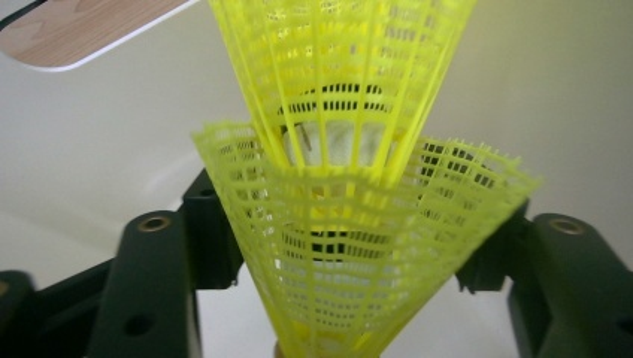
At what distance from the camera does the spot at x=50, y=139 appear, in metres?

0.130 m

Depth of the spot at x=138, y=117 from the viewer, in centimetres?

14.5 cm

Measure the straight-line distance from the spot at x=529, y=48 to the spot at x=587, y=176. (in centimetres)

8.3 cm

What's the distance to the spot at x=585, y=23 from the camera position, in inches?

7.7 in

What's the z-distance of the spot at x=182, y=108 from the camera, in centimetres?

15.5 cm

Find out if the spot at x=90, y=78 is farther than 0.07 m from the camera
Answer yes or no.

yes

